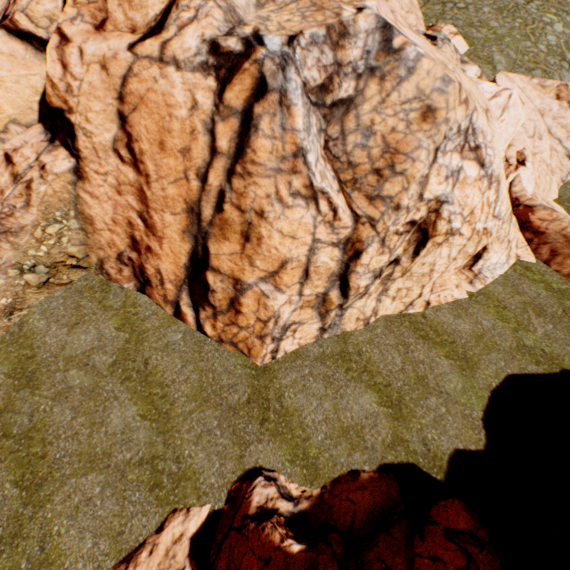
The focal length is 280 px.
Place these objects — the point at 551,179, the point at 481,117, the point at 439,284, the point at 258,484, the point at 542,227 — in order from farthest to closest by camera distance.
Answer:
the point at 551,179
the point at 542,227
the point at 439,284
the point at 481,117
the point at 258,484

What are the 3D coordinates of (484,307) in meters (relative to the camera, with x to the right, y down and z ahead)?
(7.70, 0.87, 10.97)

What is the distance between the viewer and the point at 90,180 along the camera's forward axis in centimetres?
846

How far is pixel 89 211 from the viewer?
8.98 m

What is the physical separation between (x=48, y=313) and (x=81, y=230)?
296cm

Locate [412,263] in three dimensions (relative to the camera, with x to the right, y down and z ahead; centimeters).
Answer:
(404, -69, 900)

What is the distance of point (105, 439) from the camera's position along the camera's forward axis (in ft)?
24.9

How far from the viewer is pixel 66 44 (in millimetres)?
7605

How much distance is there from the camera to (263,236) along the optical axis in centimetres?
765

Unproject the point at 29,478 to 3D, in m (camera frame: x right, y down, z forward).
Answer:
(-6.27, 4.76, 7.01)

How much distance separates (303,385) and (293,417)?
97 cm

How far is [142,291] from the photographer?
32.7 feet

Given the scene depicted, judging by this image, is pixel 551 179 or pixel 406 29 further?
pixel 551 179

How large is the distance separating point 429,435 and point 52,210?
13.0 m

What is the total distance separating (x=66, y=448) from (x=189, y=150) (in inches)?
330

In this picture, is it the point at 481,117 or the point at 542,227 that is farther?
the point at 542,227

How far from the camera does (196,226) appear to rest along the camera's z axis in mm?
8094

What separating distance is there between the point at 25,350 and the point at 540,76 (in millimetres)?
30626

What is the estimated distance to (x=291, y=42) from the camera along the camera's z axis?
6.59 meters

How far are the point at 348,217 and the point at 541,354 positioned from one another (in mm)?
9032

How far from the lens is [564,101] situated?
16891mm

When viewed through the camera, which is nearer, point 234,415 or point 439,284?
point 234,415

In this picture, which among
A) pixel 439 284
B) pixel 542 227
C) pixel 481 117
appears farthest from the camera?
pixel 542 227
